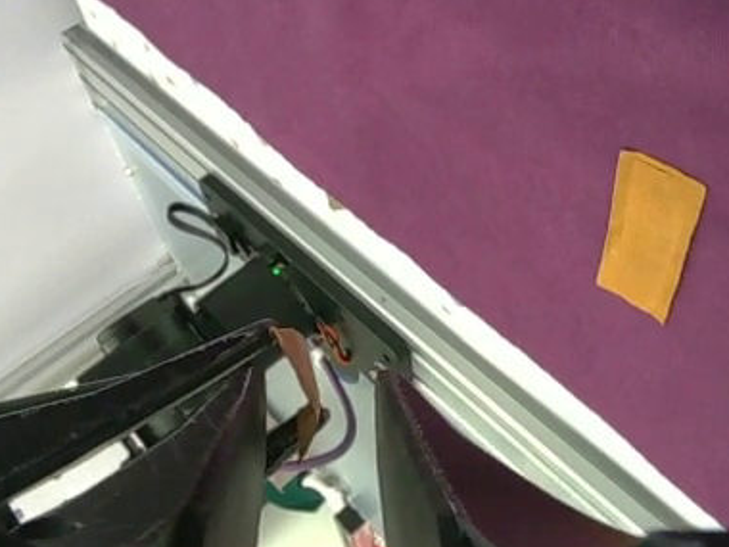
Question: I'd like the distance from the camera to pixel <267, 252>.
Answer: 47.8 centimetres.

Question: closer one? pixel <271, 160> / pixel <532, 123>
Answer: Pixel <532, 123>.

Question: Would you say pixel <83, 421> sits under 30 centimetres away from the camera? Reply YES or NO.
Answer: YES.

